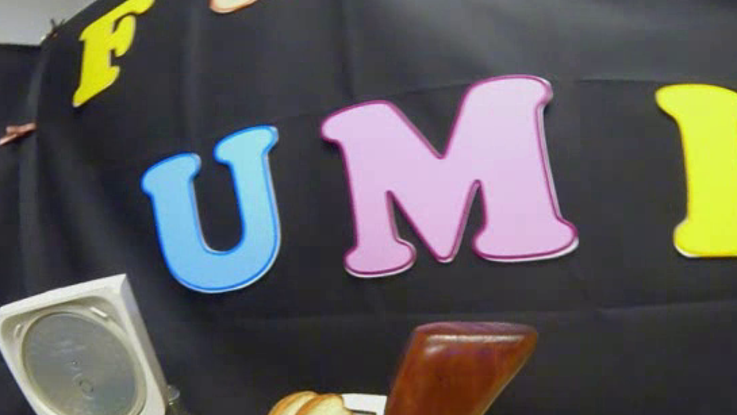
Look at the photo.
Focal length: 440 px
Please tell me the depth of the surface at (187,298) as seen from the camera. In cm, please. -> Approximately 79.7 cm.
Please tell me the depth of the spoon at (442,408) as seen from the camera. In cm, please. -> Approximately 8.9 cm.
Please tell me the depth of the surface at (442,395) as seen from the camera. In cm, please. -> Approximately 8.9 cm.
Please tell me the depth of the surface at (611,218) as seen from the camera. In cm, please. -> Approximately 53.6 cm.
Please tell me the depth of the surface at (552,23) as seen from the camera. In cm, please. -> Approximately 58.8 cm.
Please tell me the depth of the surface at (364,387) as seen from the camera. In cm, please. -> Approximately 66.1 cm.
